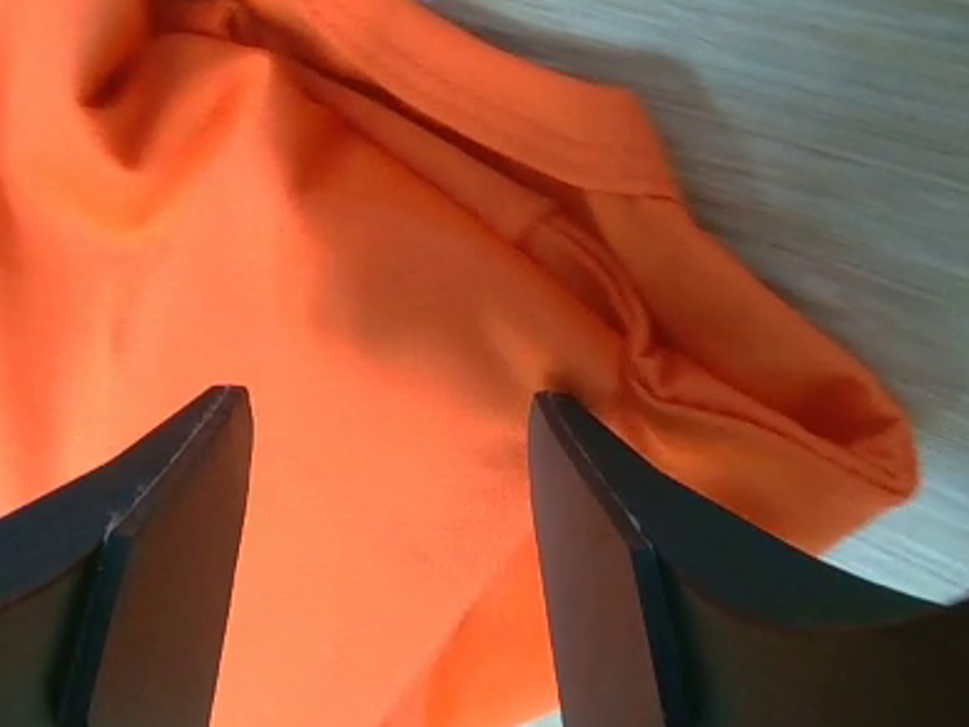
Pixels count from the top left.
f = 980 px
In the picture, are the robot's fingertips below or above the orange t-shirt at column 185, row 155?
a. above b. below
b
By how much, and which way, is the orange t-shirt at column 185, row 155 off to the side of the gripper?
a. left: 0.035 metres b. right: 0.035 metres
a
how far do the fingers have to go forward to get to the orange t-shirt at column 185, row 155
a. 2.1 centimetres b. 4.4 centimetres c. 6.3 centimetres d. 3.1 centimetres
b
